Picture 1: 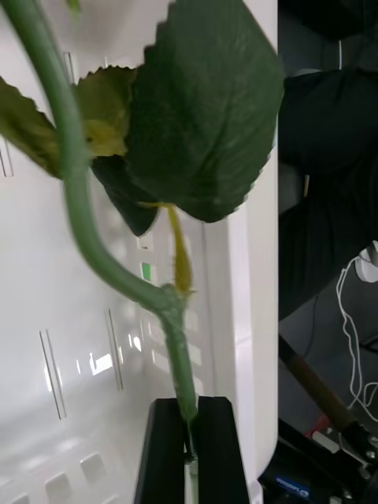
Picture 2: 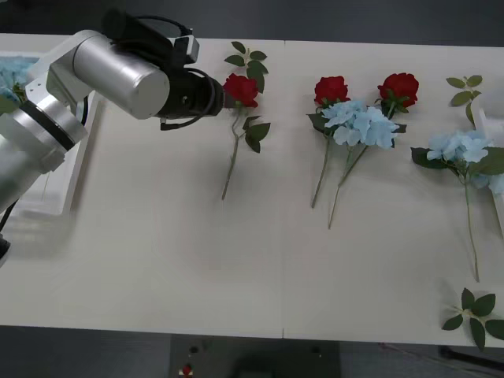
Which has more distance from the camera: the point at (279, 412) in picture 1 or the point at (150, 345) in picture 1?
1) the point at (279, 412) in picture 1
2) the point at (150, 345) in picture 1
1
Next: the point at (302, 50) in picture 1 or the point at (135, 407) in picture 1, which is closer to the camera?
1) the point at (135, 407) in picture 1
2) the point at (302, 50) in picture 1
1
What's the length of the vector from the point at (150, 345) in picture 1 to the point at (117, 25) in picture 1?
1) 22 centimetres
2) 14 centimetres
1
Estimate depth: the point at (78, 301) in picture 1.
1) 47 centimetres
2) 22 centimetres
2
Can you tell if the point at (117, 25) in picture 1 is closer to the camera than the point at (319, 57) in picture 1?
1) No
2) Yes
2
